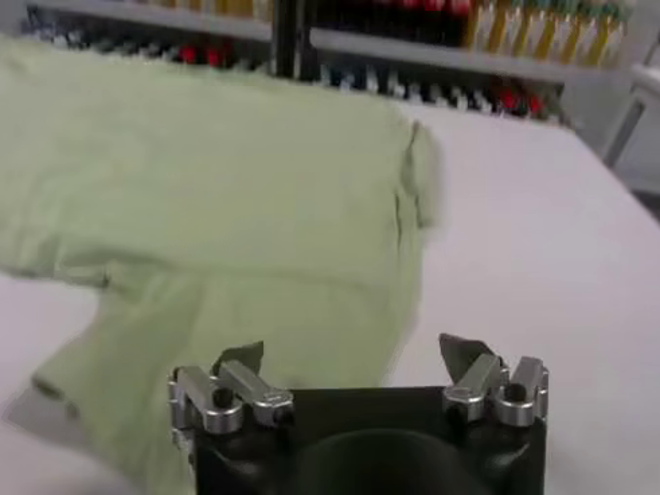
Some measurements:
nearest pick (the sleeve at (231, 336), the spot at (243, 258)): the sleeve at (231, 336)
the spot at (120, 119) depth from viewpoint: 47.5 cm
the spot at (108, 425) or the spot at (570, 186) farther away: the spot at (570, 186)
